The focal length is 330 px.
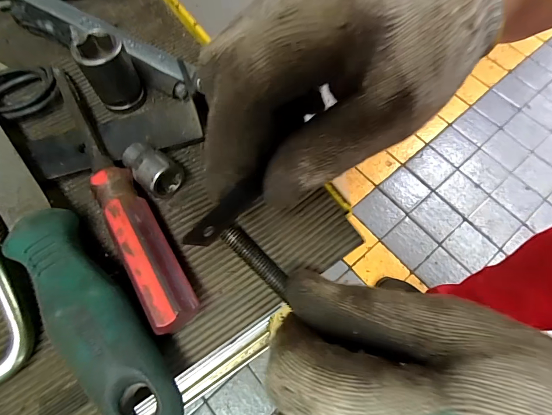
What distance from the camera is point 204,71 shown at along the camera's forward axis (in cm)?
13.7

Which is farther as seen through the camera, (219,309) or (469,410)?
(219,309)

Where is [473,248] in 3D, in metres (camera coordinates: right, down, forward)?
(0.705, 0.145, 1.189)

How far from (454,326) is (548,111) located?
175.8cm

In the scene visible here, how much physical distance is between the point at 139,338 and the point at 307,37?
0.412ft

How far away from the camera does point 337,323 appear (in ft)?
0.445

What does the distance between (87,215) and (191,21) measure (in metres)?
0.139

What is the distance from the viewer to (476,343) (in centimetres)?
11.3

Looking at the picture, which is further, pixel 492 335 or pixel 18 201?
pixel 18 201

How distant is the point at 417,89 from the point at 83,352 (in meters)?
0.165

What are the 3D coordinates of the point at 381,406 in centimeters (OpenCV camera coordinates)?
(3.1, 5.9, 9.8)

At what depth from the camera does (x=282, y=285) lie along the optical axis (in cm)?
15.4

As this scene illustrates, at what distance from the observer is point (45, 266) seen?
0.138 metres

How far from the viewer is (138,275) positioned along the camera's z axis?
139mm

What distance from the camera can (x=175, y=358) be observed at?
0.147 metres

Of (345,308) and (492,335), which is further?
(345,308)

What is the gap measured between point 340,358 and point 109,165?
0.138 metres

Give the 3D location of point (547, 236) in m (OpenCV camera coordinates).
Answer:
(0.537, 0.058, 0.658)

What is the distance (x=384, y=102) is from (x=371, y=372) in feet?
0.333

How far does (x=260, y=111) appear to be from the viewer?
0.120m

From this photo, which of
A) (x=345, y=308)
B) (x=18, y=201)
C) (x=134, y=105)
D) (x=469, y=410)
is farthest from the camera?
(x=134, y=105)

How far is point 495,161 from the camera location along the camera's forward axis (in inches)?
51.80

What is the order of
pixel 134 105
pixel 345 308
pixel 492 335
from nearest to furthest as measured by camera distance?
pixel 492 335 < pixel 345 308 < pixel 134 105
